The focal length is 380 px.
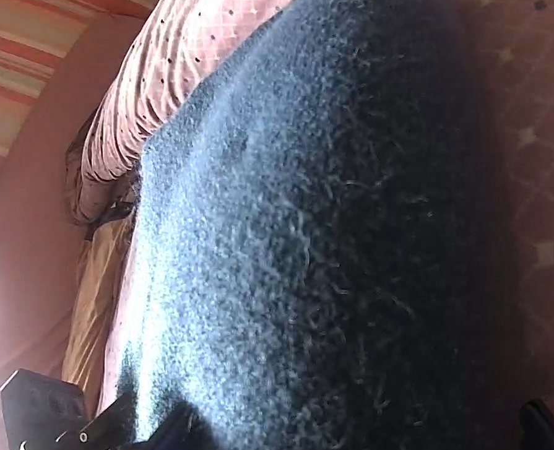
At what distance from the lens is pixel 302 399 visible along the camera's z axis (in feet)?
0.27

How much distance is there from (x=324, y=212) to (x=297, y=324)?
0.093 ft

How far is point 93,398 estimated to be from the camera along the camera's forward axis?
2.435 feet

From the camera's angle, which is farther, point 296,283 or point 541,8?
point 541,8

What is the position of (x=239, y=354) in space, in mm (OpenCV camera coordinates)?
(-11, 36, 104)

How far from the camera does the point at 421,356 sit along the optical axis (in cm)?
7.8

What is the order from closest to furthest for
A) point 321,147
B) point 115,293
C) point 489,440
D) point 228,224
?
point 489,440 → point 321,147 → point 228,224 → point 115,293

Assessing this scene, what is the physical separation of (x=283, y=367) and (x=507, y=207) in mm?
91

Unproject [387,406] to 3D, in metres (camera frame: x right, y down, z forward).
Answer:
(0.024, 0.040, 0.075)

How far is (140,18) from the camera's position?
1553 millimetres

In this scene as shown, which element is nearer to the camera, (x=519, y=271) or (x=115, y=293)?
(x=519, y=271)

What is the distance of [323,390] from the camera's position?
0.267 feet

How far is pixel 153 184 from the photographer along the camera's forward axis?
0.25m

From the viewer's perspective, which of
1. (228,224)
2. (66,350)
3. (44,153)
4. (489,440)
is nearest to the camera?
(489,440)

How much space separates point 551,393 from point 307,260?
80 millimetres

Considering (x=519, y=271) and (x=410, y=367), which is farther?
(x=519, y=271)

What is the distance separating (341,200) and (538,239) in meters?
0.07

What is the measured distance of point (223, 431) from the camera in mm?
101

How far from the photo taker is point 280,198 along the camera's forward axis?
0.11 meters

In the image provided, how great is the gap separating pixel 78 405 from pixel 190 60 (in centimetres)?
49.0

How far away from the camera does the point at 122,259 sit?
0.89m

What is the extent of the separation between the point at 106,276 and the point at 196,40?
1.949ft

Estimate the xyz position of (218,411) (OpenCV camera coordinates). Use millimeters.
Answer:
(-20, 55, 105)
